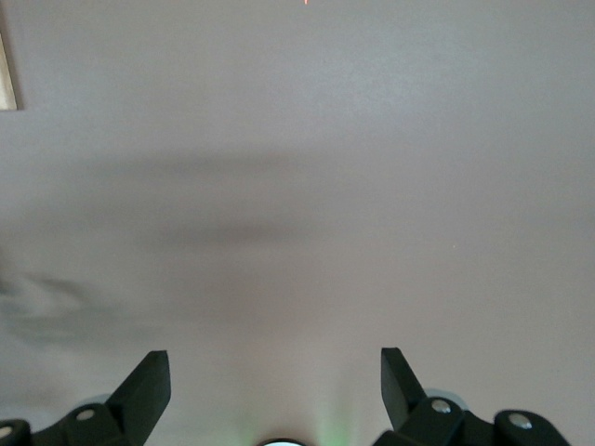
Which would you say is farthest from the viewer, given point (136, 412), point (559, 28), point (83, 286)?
point (83, 286)

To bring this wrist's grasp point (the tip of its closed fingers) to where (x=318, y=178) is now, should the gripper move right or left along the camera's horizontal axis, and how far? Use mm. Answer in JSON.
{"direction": "right", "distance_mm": 38}

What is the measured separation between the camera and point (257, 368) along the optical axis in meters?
0.64

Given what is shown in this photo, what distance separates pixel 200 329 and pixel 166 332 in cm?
6.0

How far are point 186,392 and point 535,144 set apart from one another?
0.71 meters

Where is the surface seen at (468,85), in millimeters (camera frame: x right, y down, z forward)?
(231, -191, 491)

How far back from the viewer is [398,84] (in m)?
0.49

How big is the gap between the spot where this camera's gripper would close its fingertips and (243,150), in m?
0.41

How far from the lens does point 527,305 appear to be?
0.58 metres

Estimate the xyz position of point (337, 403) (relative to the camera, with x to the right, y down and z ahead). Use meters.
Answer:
(0.068, 0.328, 0.655)

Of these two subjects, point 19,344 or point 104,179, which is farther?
point 19,344

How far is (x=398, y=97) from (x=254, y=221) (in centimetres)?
27.6

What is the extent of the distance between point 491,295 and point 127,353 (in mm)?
631

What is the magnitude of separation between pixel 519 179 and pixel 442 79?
0.619 ft

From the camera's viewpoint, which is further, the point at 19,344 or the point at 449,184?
the point at 19,344

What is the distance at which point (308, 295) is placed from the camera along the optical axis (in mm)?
592

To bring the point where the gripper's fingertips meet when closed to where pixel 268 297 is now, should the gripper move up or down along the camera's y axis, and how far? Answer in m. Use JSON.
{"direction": "down", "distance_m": 0.062}

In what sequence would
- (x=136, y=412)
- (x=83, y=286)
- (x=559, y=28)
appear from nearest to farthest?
(x=136, y=412) < (x=559, y=28) < (x=83, y=286)

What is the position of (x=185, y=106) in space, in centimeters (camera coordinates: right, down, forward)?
(-16.3, -16.8, 51.1)

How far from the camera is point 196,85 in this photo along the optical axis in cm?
50.2

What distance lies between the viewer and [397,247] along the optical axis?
56.3 cm

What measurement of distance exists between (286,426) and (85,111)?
0.64 metres

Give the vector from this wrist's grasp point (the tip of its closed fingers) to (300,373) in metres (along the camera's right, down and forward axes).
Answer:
(0.012, 0.207, 0.475)

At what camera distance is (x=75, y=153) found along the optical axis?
534 mm

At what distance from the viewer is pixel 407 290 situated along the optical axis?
0.58m

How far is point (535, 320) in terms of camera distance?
0.59 meters

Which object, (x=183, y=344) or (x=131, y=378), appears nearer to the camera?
(x=131, y=378)
